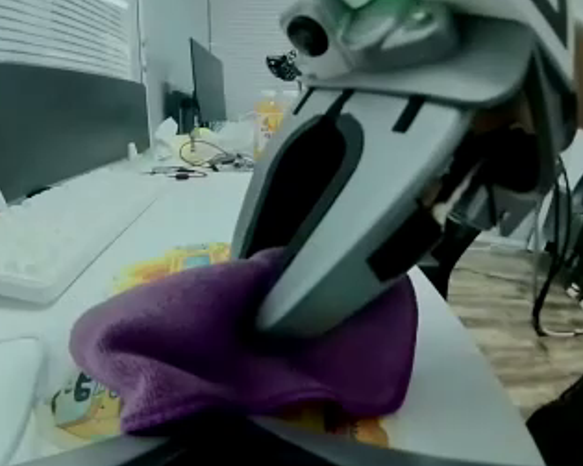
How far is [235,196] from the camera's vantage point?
1.450ft

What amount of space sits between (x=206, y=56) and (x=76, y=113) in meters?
0.88

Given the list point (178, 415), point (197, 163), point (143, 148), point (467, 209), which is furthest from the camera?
point (143, 148)

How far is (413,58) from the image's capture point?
107 millimetres

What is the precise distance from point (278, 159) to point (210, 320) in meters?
0.09

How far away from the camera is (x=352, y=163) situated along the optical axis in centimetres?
11.7

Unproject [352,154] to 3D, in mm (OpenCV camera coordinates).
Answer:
(25, -32, 119)

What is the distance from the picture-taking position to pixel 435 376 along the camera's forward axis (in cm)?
14.9

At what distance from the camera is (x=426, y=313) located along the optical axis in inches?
8.12

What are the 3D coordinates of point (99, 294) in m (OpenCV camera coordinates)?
(-0.141, 0.043, 0.172)

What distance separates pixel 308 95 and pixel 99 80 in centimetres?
69.7

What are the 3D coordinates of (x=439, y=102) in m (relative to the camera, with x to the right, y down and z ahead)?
(0.056, -0.049, 0.101)

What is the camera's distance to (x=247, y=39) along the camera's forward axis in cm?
190.4

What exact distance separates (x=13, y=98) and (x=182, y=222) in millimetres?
394

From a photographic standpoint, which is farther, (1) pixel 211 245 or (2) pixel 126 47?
(2) pixel 126 47

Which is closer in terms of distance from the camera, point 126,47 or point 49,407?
point 49,407

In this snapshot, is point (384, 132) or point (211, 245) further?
point (211, 245)

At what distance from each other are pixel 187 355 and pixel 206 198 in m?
0.36

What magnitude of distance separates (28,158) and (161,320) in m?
0.53

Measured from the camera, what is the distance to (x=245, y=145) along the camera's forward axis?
2.627 ft

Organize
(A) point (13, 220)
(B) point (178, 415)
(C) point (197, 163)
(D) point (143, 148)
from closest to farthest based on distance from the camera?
1. (B) point (178, 415)
2. (A) point (13, 220)
3. (C) point (197, 163)
4. (D) point (143, 148)

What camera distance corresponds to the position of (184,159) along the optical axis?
0.77 m

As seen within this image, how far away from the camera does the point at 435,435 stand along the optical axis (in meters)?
0.11
